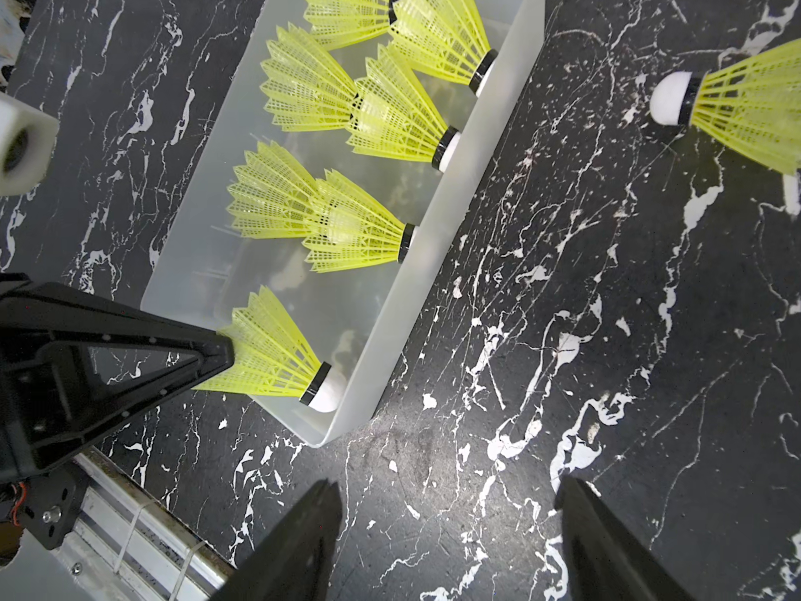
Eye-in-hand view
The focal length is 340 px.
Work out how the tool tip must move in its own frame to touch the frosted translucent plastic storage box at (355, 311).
left by 73 mm, then down by 30 mm, then forward by 162 mm
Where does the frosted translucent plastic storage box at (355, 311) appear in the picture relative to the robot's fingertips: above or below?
above
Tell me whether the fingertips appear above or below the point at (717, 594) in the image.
above
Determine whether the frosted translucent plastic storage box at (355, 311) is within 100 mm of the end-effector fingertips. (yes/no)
no
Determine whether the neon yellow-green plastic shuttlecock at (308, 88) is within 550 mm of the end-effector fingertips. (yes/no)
yes
